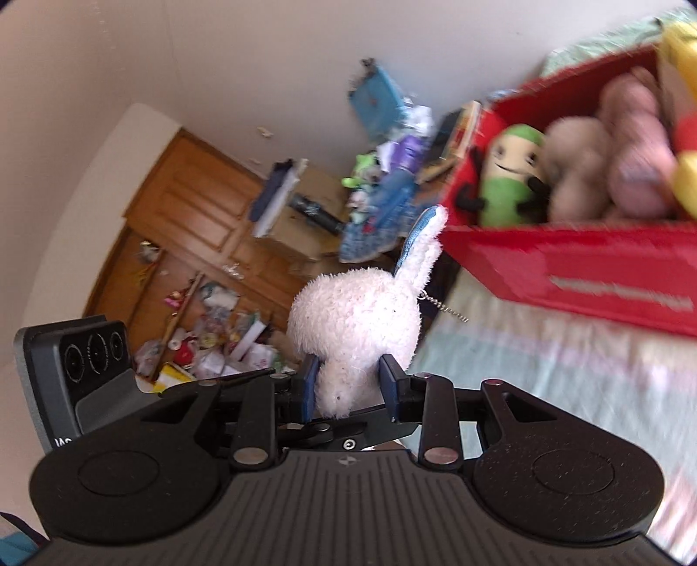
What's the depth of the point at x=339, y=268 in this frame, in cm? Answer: around 136.3 centimetres
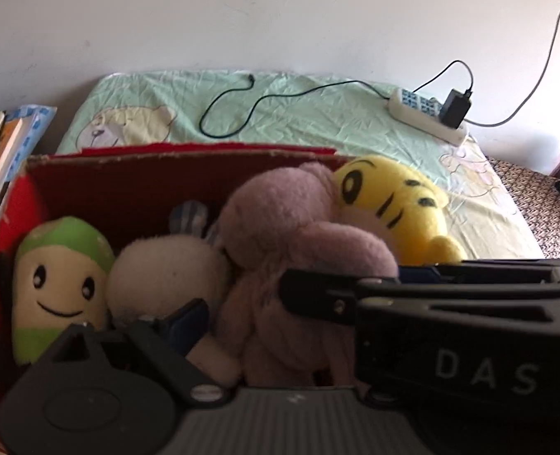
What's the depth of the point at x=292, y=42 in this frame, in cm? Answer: around 51.1 centimetres
